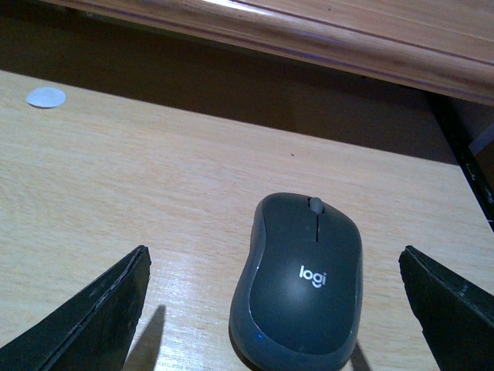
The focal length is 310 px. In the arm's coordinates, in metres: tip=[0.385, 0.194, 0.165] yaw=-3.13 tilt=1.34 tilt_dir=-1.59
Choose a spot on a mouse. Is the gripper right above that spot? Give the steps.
Mouse: pixel (302, 286)
Going straight down, the gripper lands at: (254, 302)
Gap right in the picture ~ 0.018 m
Gap up in the picture ~ 0.005 m
Picture right, in the arm's axes = (cos(yaw), sin(yaw)) = (cos(-3.13), sin(-3.13)) = (-1.000, -0.012)
Picture up, in the arm's axes = (-sin(yaw), cos(yaw)) = (0.012, -1.000)
Move = gap right * picture right + gap up * picture up = 0.018 * (-1.000, -0.012) + 0.005 * (0.012, -1.000) = (-0.018, -0.005) m
New position = tip + move = (0.385, 0.194) + (-0.018, -0.005) = (0.367, 0.189) m
Distance to move = sqrt((-0.018)**2 + (-0.005)**2) = 0.019 m
Lined up (within 0.02 m)? 0.019 < 0.02, so yes
